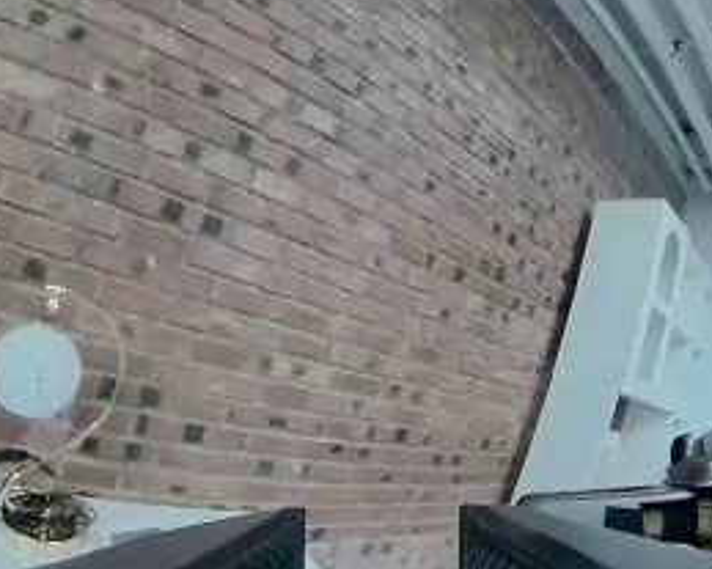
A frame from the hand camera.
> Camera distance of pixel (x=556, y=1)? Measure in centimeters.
About 129.1 centimeters.
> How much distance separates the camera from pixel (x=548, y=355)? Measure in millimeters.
Estimated at 1392 millimeters.
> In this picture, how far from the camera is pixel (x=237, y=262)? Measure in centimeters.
The depth is 81.4 centimeters.
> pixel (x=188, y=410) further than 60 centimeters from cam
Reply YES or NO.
YES
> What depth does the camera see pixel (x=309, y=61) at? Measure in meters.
I'd say 0.850 meters.
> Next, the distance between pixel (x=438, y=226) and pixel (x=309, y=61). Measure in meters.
Close to 0.512 meters.
